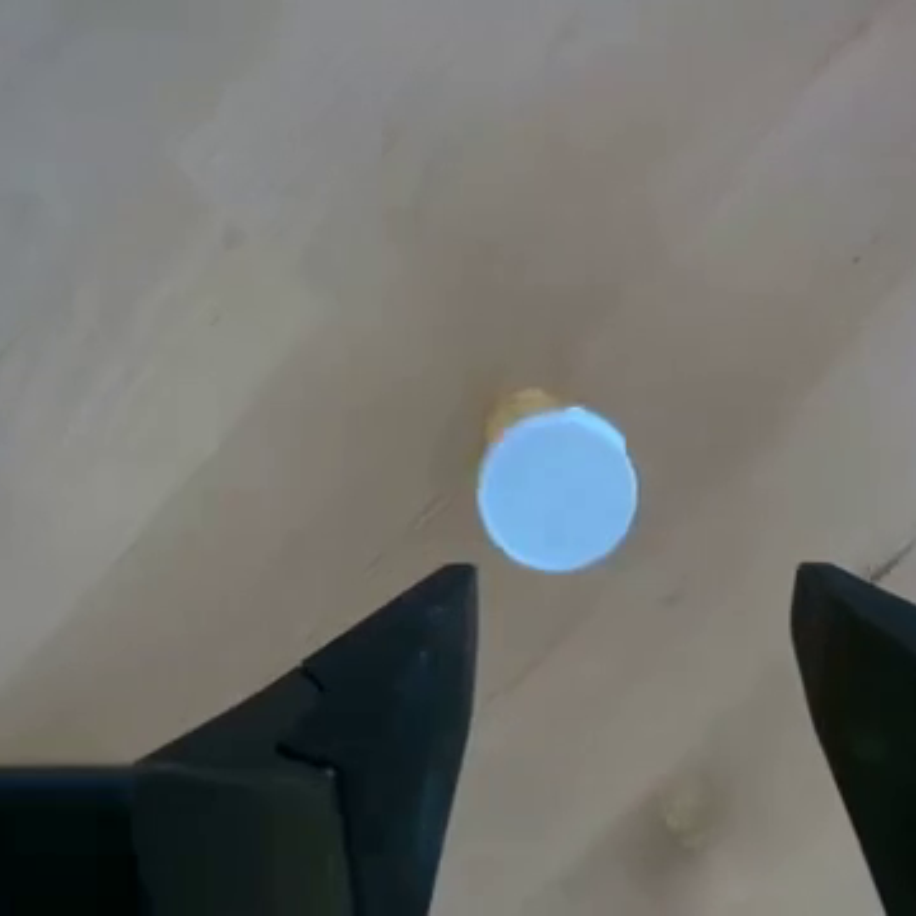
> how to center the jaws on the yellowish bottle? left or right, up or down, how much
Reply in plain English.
Shift it 9 mm left and 2 mm up.
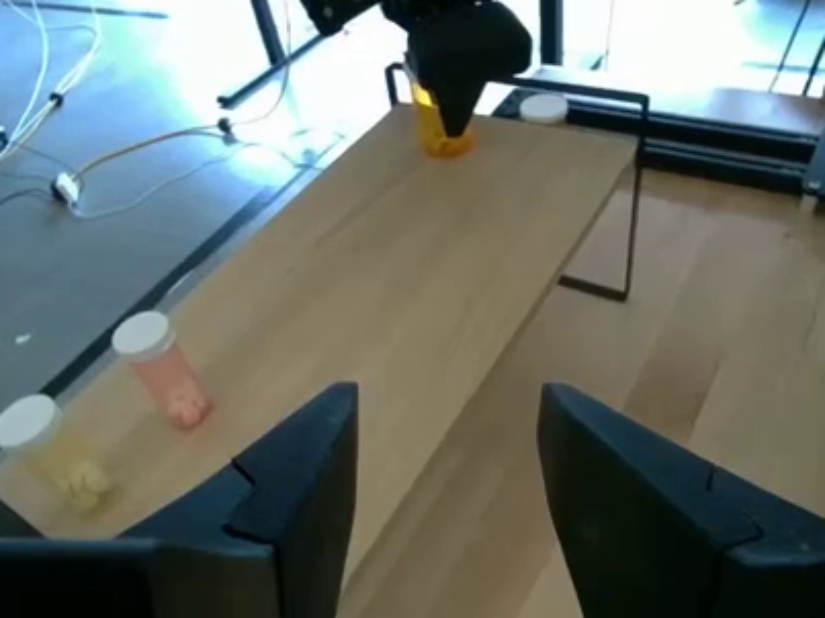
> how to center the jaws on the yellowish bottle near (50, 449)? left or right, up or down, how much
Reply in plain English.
Shift it 155 mm left and 98 mm down.
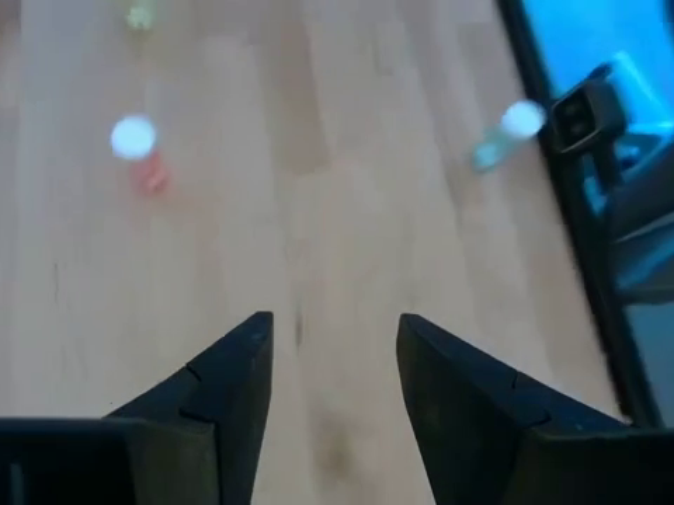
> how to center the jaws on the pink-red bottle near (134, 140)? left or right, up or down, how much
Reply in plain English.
Shift it 114 mm left and 26 mm up.
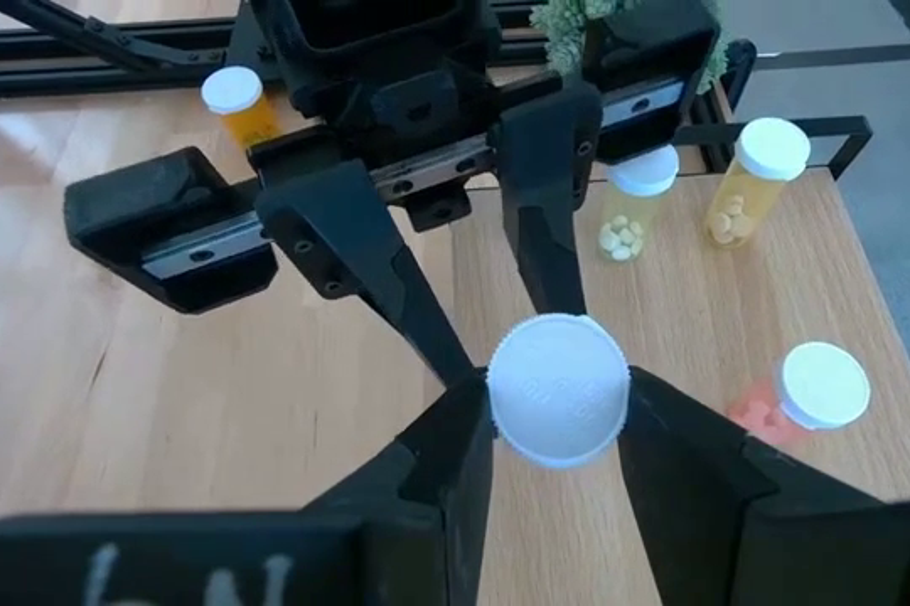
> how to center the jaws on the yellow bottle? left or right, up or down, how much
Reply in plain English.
Shift it 89 mm right and 26 mm up.
